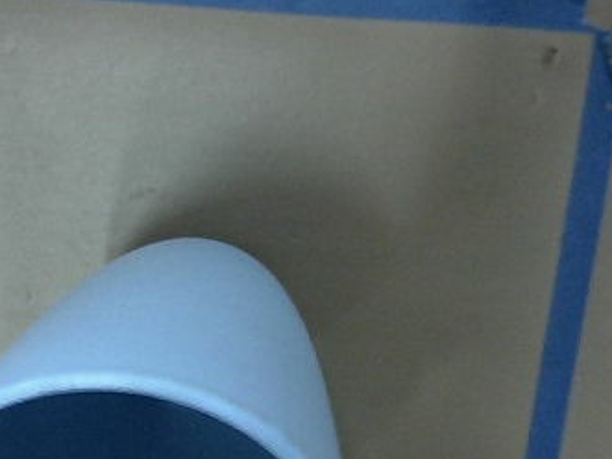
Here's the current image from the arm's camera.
**From where this photo was taken, how far away is the point at (x=156, y=62)? Tell me briefly.**
The point at (x=156, y=62) sits about 221 mm away.

**From where this photo was taken, how far away is the point at (x=322, y=12)? Tell me briefly.**
The point at (x=322, y=12) sits about 219 mm away.

**From where this photo was taken, how far away is the point at (x=111, y=200)? Tell me briefly.**
The point at (x=111, y=200) sits about 231 mm away.

**From where this photo was taken, how far away is the point at (x=370, y=74)? Tell me briefly.**
The point at (x=370, y=74) sits about 223 mm away.

**From where this photo was taken, how far away is the point at (x=487, y=6)? Tell me briefly.**
The point at (x=487, y=6) sits about 219 mm away.

**From where this photo was taken, how far away is the point at (x=341, y=19)? Tell me briefly.**
The point at (x=341, y=19) sits about 219 mm away.

**Give me the depth of the point at (x=370, y=352). Tell me briefly.**
That's 242 mm.

